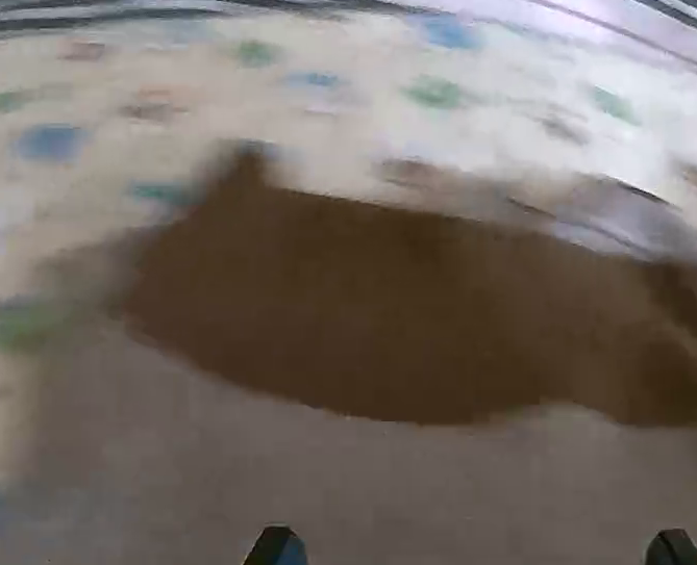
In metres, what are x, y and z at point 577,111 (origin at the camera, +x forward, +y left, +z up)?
(0.331, -0.122, 0.097)

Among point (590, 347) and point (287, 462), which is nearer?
point (287, 462)

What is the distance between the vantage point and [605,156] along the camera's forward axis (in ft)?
1.033

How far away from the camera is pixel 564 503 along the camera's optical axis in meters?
0.179

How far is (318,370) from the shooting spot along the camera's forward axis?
0.199m

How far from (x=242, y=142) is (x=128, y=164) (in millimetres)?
50

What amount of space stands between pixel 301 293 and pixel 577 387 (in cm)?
9.9

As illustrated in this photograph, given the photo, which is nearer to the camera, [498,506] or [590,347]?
[498,506]

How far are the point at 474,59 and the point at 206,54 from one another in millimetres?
141

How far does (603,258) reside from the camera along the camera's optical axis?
0.236m

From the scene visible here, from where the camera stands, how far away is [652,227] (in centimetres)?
25.1

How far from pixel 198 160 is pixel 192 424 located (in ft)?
0.417

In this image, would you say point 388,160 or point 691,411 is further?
point 388,160

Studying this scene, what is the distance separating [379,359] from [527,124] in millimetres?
165

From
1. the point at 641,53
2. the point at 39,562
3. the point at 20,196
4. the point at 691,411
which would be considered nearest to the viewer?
the point at 39,562

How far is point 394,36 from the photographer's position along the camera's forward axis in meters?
0.331

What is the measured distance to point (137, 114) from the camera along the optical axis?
0.284m

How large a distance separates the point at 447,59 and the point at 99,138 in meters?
0.178

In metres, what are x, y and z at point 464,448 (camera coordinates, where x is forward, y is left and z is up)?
(0.187, -0.034, -0.050)

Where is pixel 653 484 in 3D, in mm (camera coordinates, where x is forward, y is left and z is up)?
(186, -99, -65)

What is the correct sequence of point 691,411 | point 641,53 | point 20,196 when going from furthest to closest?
point 641,53, point 20,196, point 691,411

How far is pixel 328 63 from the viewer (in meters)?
0.311

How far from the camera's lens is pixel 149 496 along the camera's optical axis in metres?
0.169
